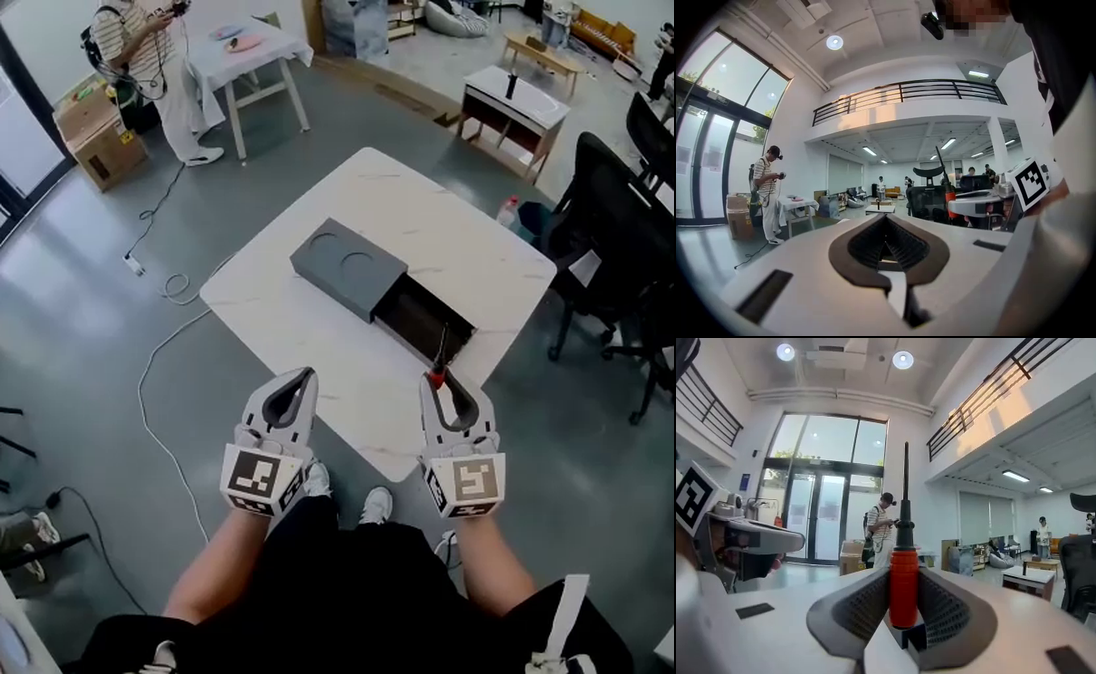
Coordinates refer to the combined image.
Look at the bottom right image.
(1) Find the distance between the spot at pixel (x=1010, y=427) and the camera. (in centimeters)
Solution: 120.0 cm
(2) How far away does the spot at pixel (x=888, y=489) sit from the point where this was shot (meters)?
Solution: 3.561 m
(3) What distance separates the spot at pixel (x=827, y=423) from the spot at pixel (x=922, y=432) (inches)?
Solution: 116.5 in
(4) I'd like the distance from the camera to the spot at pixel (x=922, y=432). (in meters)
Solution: 3.905 m
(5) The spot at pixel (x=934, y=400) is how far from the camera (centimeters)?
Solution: 337.3 cm
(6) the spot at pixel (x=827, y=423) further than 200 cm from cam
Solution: yep
